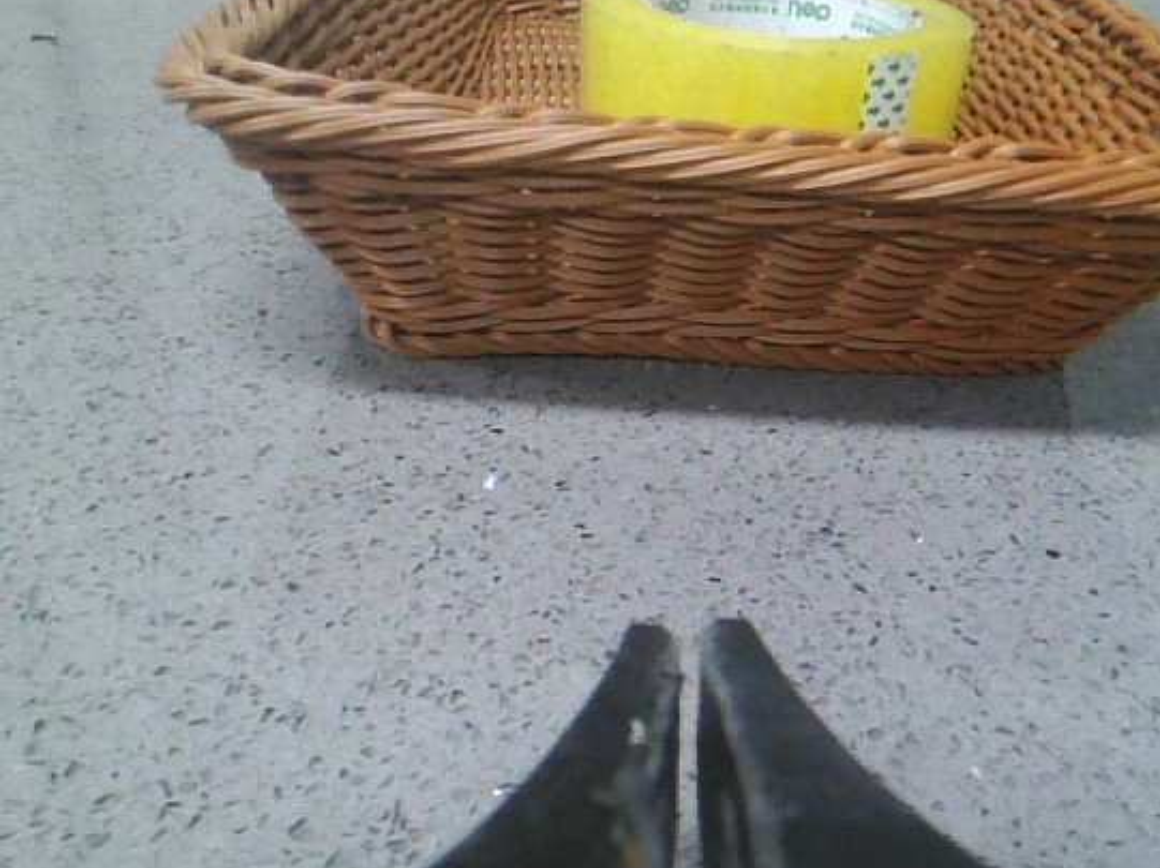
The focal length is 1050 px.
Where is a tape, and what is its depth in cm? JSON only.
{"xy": [830, 52], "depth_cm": 25.5}
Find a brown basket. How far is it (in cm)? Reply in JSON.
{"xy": [494, 217], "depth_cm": 20.9}
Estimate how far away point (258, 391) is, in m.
0.234
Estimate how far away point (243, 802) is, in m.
0.150
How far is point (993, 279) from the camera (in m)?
0.226
